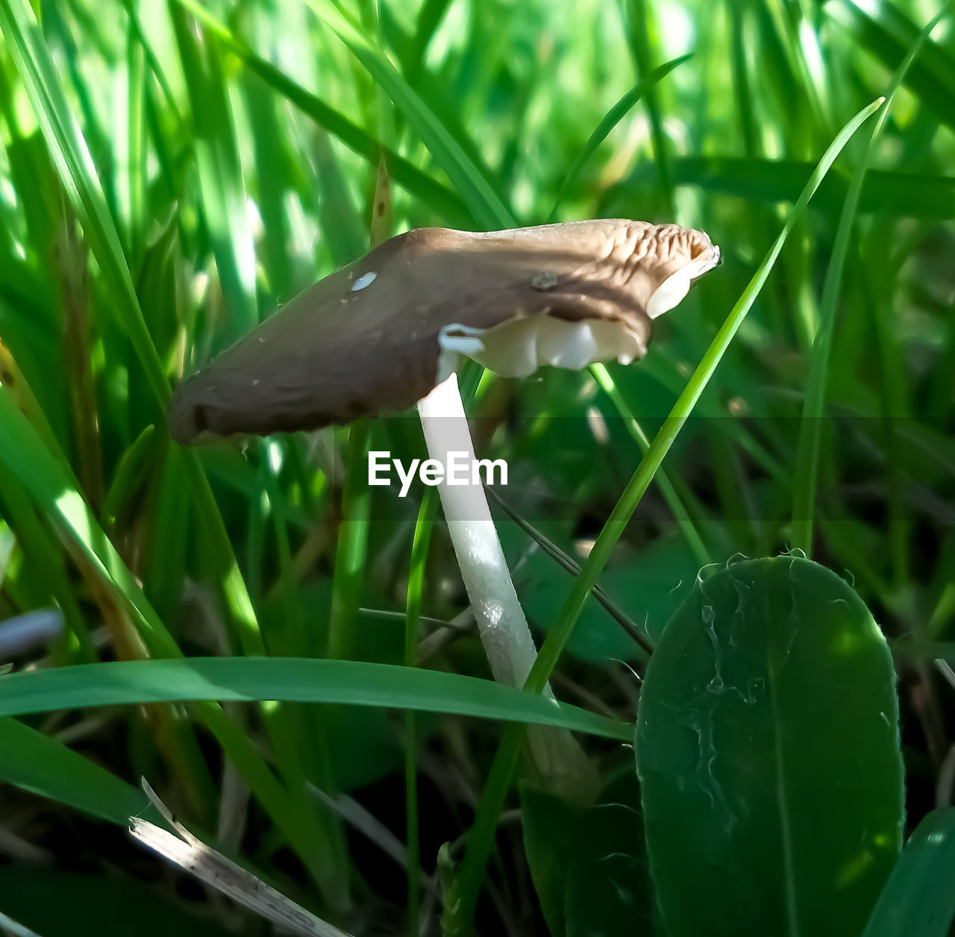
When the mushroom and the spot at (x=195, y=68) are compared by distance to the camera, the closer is the mushroom.
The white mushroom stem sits 0.092 m from the camera.
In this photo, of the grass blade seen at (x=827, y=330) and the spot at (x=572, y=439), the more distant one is the spot at (x=572, y=439).
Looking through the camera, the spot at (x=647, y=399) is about 0.112 m away.
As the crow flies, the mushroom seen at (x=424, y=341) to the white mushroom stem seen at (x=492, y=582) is 0.024 m.
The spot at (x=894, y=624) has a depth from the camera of 0.096 m.
